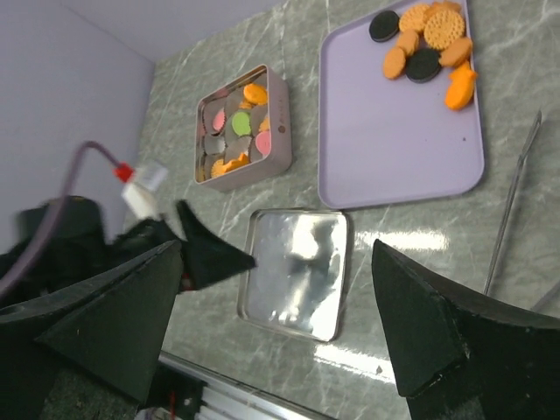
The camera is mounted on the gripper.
- What left-right shift would put the TCP in line with the lavender tray at 394,146, in cm?
- 15.1 centimeters right to line up with the lavender tray at 394,146.
- How much further along its pointing direction must the tool tip go to reach the level of the lavender tray at 394,146, in cm?
- Approx. 28.6 centimeters.
